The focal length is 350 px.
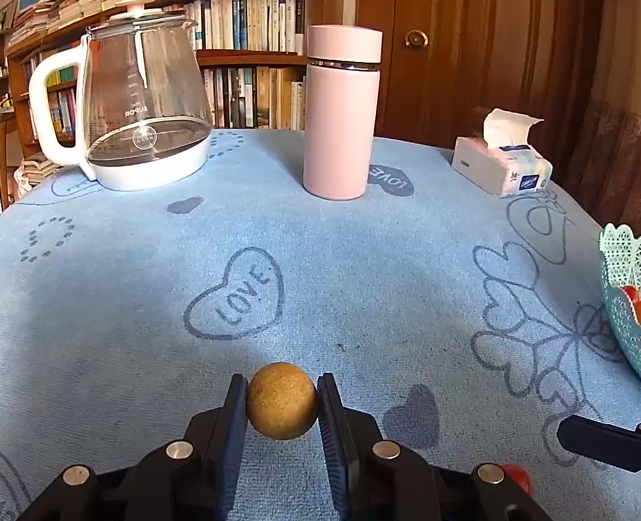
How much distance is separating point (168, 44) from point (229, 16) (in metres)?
0.829

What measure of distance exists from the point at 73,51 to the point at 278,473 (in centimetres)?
40.1

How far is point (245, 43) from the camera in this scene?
0.925m

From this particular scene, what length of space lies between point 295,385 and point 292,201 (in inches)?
8.80

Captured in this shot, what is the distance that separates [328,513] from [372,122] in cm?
29.9

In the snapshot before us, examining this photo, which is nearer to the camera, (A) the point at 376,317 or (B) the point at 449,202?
(A) the point at 376,317

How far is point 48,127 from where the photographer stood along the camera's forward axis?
0.879ft

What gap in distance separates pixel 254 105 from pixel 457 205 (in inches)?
35.56

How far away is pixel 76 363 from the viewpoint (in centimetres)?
15.1

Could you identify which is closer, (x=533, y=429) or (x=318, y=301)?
(x=533, y=429)

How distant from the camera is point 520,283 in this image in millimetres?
249

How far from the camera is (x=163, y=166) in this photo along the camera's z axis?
0.313 m

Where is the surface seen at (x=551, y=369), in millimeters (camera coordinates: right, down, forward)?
(155, 66, 184)

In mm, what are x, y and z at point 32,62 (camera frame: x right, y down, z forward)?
(-1399, -1079, 1085)

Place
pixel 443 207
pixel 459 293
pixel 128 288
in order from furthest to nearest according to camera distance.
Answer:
1. pixel 443 207
2. pixel 459 293
3. pixel 128 288

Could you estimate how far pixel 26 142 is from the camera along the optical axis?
1280 millimetres

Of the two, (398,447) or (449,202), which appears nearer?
(398,447)

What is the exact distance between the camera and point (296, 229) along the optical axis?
0.895ft

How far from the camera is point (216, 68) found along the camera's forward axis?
991 mm

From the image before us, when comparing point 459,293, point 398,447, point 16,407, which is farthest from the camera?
point 459,293

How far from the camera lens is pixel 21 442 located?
106mm

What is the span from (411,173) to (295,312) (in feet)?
0.877

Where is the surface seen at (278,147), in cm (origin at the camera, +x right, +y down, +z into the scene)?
(-5.1, -14.3, 42.0)
